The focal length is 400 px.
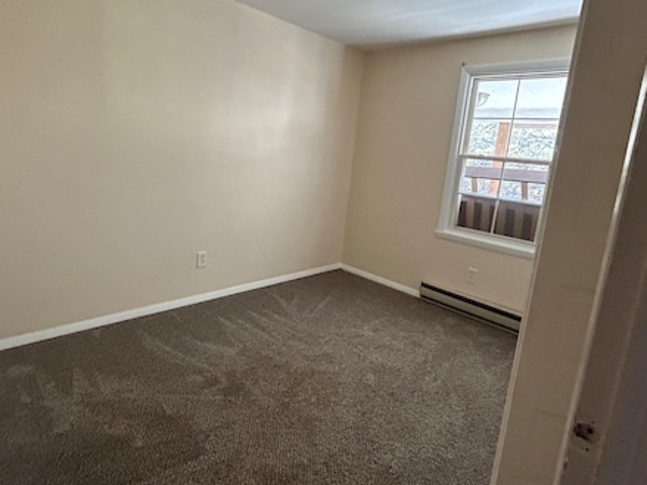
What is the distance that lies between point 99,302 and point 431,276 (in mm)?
2732

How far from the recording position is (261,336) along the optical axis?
2.78 m

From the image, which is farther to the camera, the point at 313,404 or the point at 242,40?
the point at 242,40

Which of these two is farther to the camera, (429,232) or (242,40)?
(429,232)

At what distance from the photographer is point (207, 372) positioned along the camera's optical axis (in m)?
2.30

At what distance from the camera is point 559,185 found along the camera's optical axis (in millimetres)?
1250

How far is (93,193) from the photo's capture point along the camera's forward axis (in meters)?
2.47

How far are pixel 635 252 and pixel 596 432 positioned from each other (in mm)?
180

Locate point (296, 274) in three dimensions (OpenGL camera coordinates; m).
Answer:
(-0.28, -0.31, -4.03)

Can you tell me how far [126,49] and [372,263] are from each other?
9.59 ft

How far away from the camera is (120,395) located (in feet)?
6.65

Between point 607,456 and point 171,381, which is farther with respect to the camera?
point 171,381

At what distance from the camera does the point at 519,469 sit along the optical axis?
1.48 meters

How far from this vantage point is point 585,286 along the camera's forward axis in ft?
4.16

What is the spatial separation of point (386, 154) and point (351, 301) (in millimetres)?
1499

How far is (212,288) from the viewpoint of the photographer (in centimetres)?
333

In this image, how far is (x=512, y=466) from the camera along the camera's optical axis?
1485 millimetres

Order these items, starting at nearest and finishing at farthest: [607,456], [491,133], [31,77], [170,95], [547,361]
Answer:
[607,456] → [547,361] → [31,77] → [170,95] → [491,133]

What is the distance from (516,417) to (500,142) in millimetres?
2483

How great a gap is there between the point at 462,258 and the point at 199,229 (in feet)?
7.36

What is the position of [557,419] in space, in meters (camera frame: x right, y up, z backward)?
(0.77, -0.58, -1.39)

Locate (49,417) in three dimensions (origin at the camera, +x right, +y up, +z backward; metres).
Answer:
(-1.26, -0.79, -1.83)

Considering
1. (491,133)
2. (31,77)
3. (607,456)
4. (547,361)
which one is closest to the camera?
(607,456)
